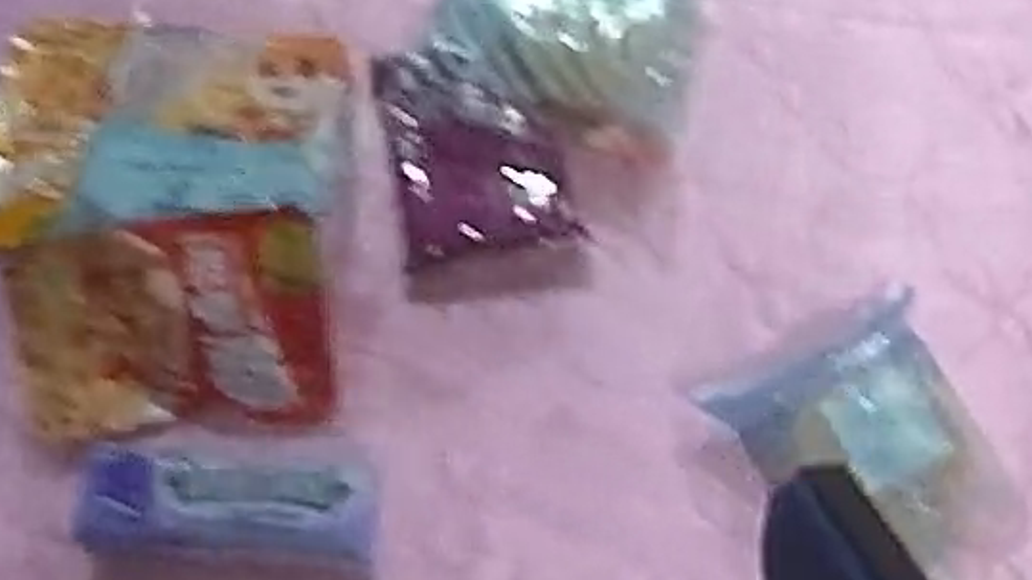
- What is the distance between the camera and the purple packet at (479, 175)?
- 34.0cm
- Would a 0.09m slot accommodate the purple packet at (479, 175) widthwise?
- Yes
